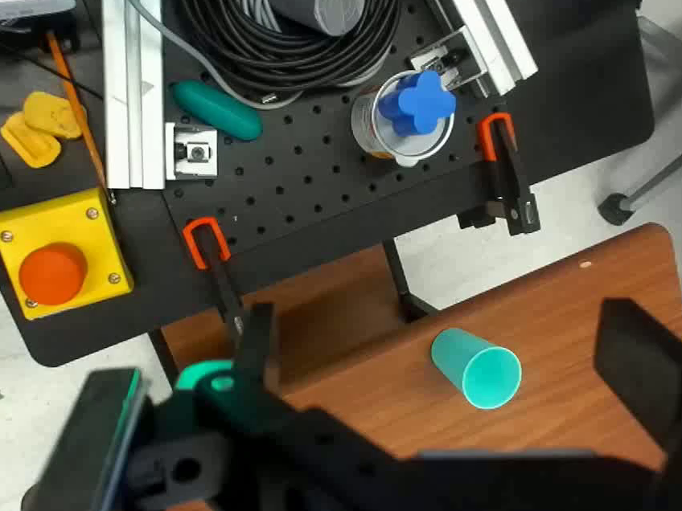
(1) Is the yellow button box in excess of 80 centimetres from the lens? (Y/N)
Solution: N
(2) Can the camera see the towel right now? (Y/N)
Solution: N
